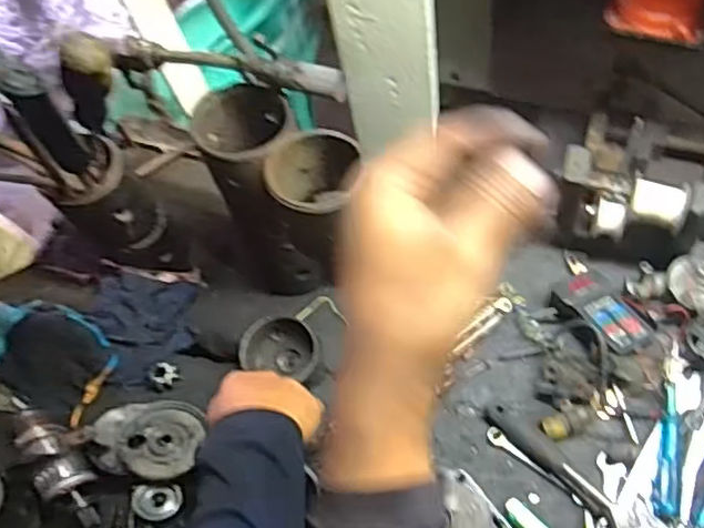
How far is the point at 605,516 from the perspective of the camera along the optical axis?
59.0 centimetres

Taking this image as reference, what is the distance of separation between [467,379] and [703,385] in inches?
10.45

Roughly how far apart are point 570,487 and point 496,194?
449 mm

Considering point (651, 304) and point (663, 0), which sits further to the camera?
point (663, 0)

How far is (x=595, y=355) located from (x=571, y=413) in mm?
69

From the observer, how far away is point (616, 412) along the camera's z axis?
657 millimetres

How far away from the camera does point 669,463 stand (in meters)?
0.591

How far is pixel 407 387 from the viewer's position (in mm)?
277

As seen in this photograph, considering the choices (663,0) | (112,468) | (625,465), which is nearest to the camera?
(625,465)

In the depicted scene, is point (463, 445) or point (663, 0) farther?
point (663, 0)

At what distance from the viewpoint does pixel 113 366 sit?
0.773m

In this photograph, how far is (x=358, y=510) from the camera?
281mm

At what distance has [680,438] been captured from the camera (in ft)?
2.001

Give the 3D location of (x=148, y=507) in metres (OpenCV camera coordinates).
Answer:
(-0.198, 0.250, 0.690)

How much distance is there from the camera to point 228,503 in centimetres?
44.9

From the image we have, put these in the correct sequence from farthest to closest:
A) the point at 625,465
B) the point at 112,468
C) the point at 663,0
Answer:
1. the point at 663,0
2. the point at 112,468
3. the point at 625,465

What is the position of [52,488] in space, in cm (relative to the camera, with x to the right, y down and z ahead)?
(-28.2, 22.6, 69.4)

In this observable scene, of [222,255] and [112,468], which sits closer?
[112,468]

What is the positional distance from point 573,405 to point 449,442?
0.143 meters

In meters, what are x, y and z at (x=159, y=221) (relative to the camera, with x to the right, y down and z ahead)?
(-0.194, -0.036, 0.787)

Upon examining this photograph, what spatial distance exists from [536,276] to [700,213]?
0.199 meters

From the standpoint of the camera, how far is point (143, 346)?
2.600 ft

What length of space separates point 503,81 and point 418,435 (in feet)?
7.853
